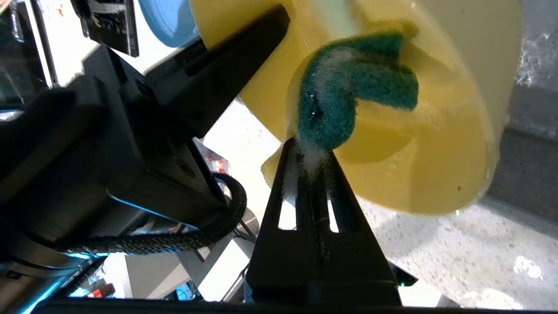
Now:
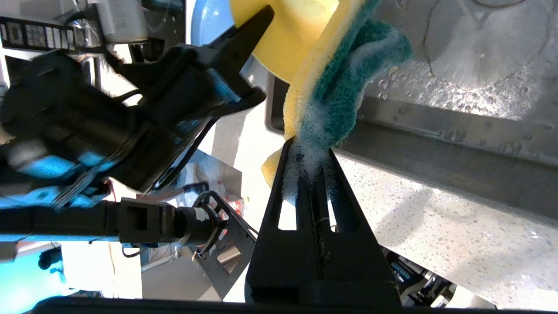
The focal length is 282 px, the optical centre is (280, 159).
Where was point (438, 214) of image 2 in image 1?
[458, 229]
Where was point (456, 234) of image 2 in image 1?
[480, 257]
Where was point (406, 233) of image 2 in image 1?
[411, 246]
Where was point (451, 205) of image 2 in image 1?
[478, 221]
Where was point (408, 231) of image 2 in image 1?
[414, 244]
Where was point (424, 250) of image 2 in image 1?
[433, 269]
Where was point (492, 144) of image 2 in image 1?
[520, 119]
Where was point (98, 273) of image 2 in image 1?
hidden
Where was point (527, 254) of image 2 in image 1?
out of view
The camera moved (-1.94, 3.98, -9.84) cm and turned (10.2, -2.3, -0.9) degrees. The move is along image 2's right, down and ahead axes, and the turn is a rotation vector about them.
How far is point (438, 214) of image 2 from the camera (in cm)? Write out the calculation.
Match in image 1: (458, 229)
Lens distortion: small
With the camera's turn undone = (458, 229) rotated by (-10.2, 2.3, 0.9) degrees = (485, 292)
Disparity in y = 292 - 214 = 78 px
Pixels from centre = 292 - 159 = 133 px
Depth = (focal length * move down - pixels from centre * move ahead) / disparity = (282 * 3.98 - 133 * (-9.84)) / 78 = (1122.36 - (-1308.72)) / 78 = 2431.08 / 78 = 31.2 cm
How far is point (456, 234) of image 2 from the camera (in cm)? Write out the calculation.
Match in image 1: (480, 257)
Lens distortion: small
With the camera's turn undone = (480, 257) rotated by (-10.2, 2.3, 0.9) degrees = (514, 326)
Disparity in y = 326 - 234 = 92 px
Pixels from centre = 326 - 159 = 167 px
Depth = (focal length * move down - pixels from centre * move ahead) / disparity = (282 * 3.98 - 167 * (-9.84)) / 92 = (1122.36 - (-1643.28)) / 92 = 2765.64 / 92 = 30.1 cm
